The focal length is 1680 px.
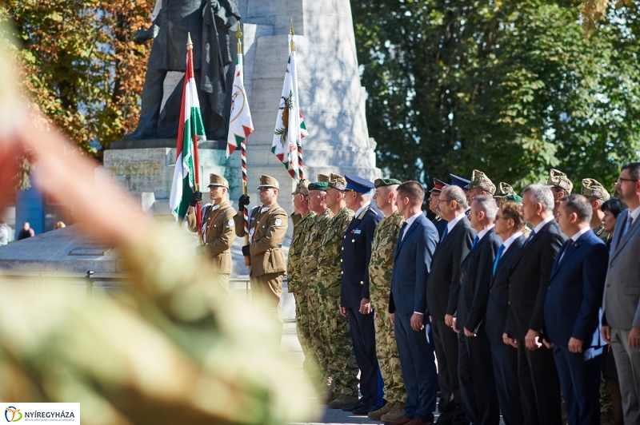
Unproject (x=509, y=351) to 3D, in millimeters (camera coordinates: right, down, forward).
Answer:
(1224, 903, 10858)

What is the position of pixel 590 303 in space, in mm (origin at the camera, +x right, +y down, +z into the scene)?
(1574, 534, 9788)

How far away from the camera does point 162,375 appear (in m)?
1.77

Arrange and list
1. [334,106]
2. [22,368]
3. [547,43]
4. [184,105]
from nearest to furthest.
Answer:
[22,368], [184,105], [334,106], [547,43]

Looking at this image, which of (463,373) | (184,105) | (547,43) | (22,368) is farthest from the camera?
(547,43)

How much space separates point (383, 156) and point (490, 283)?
38.0m

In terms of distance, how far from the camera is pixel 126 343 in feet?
5.82

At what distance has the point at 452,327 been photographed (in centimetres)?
1150

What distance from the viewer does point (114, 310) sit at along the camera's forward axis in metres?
1.81

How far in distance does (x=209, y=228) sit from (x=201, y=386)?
16053 millimetres

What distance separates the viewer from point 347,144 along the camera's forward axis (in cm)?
2593

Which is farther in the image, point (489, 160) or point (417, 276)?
point (489, 160)

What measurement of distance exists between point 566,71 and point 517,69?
4.57 ft

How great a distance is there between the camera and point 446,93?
165 ft

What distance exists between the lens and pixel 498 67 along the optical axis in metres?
43.3

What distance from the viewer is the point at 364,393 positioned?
46.8ft

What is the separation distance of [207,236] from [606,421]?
6.79 m

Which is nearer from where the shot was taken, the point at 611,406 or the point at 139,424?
the point at 139,424

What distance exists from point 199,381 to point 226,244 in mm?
15563

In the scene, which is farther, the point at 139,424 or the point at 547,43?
the point at 547,43

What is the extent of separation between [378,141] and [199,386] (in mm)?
46918

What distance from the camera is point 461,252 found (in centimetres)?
1158

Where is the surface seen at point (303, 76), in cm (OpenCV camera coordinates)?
(-25, -210, 2581)
